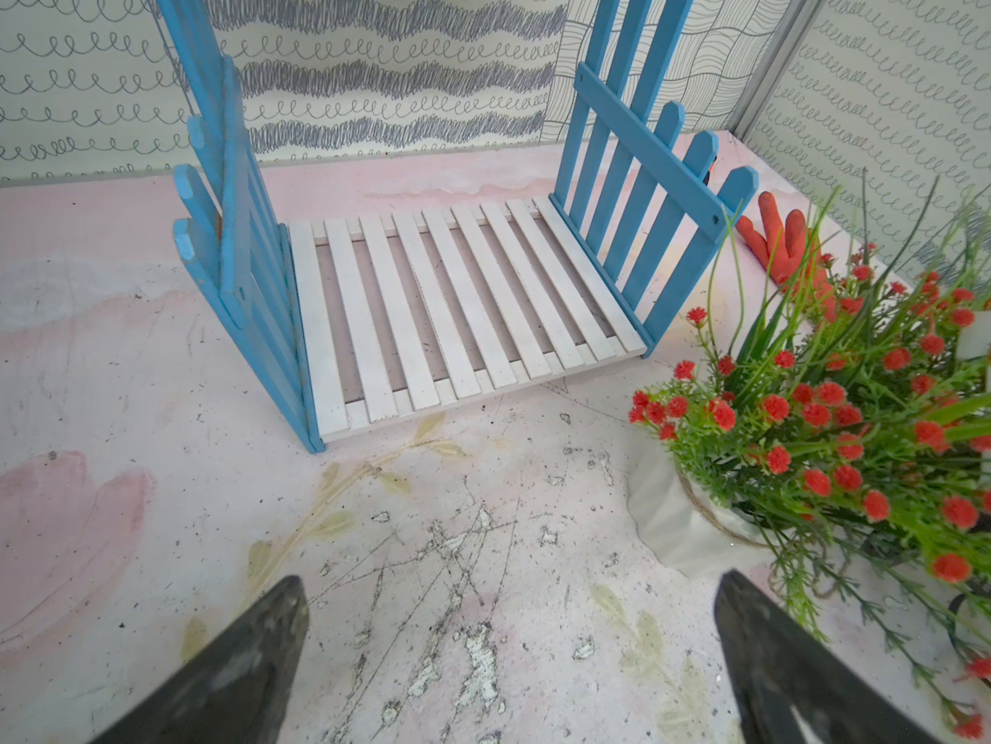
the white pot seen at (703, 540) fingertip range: 19.4 cm
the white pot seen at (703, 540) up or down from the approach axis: down
